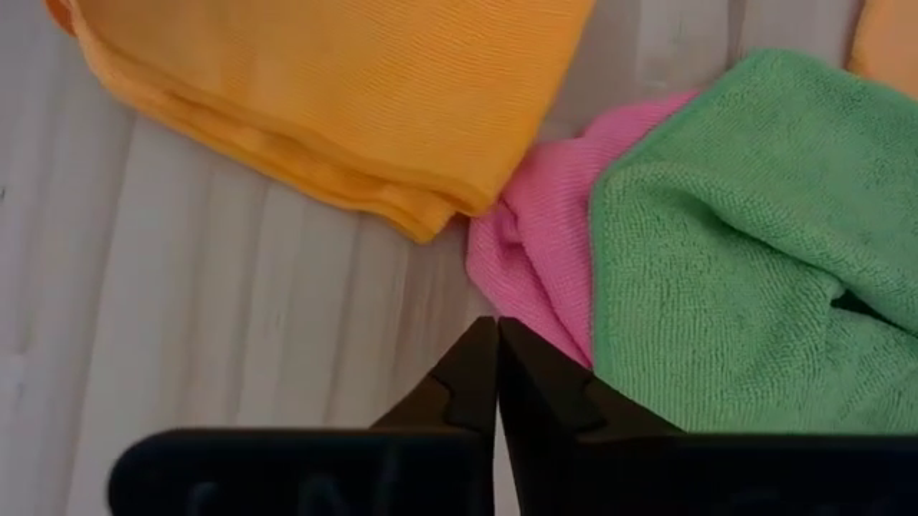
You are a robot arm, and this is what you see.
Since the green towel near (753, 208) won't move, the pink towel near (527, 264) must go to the right in the image to meet it.
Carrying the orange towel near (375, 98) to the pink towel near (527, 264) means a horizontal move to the right in the frame.
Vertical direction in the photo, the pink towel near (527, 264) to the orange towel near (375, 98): up.
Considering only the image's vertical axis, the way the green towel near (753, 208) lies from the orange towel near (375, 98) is down.
